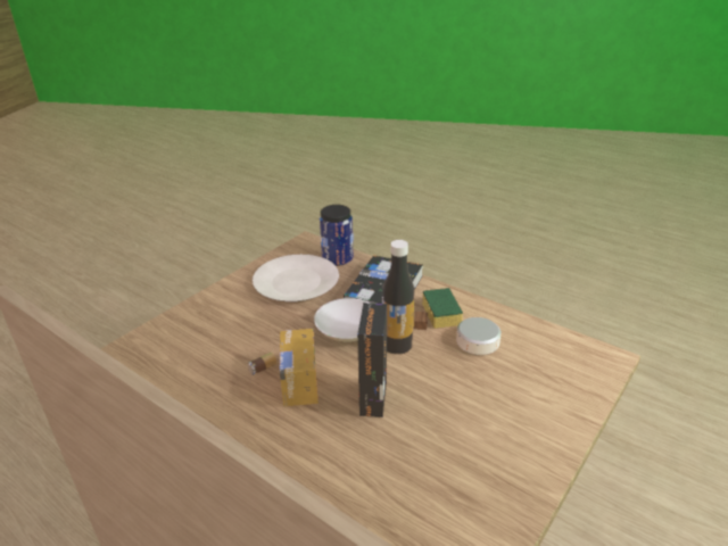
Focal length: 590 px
[request] Depth to the jar @ <337, 234>, please. (in metres) Tell me briefly.
[reply] 1.38 metres from the camera.
[request] Compute the depth of the can @ <478, 336> in camera coordinates. (in metres) Tell me briefly.
[reply] Approximately 1.14 metres.
[request] If I drew a straight line from the jar @ <337, 234> to the can @ <478, 336>, how long would it be? (in metres) Tell me briefly.
[reply] My estimate is 0.43 metres.
[request] which is nearer, pixel <610, 341> or the sponge @ <441, 307>
Tell me briefly.
[reply] The sponge @ <441, 307>, by the look of it.
[request] depth from camera for the battery @ <262, 363>
(in metres) Tell me briefly.
[reply] 1.10 metres or so.
[request] Give the depth of pixel <328, 283> relative to the camera. (in metres) Tell me briefly.
[reply] I'd estimate 1.35 metres.
